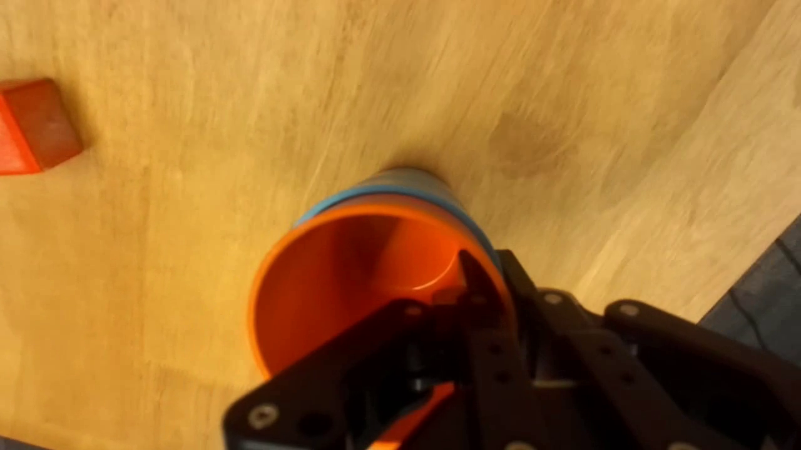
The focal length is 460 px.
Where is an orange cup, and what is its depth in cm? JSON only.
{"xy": [368, 255], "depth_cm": 23.9}
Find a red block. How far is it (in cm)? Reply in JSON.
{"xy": [40, 141], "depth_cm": 20.7}
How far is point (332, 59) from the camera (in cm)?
19.7
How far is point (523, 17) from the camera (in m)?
0.18
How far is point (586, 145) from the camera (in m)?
0.20
